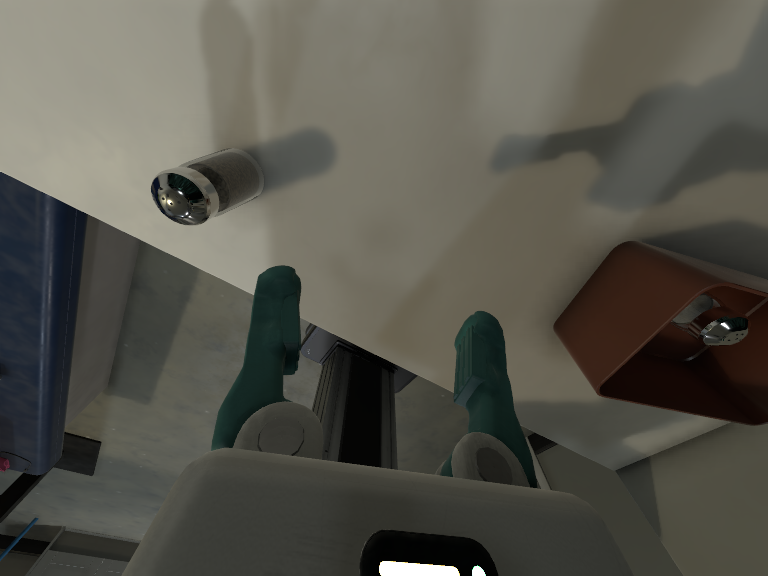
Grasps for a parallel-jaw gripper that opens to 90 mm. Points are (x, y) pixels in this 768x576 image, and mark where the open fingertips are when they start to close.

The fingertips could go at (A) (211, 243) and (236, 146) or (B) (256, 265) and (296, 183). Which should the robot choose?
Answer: A

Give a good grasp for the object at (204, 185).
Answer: [[173, 146], [229, 228]]

